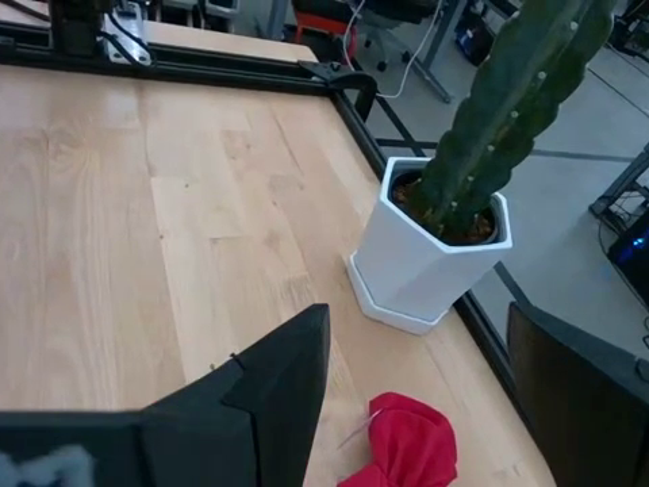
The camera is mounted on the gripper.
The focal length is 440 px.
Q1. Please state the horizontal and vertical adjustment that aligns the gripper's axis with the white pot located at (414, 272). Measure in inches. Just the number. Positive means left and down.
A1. -1.0, 4.1

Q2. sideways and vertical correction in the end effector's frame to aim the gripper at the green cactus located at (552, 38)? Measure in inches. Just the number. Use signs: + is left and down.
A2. -4.3, -3.3

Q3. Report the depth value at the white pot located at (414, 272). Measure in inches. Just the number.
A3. 15.6

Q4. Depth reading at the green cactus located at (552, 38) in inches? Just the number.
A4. 11.6

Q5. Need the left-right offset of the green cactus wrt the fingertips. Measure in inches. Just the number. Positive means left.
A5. -4.3

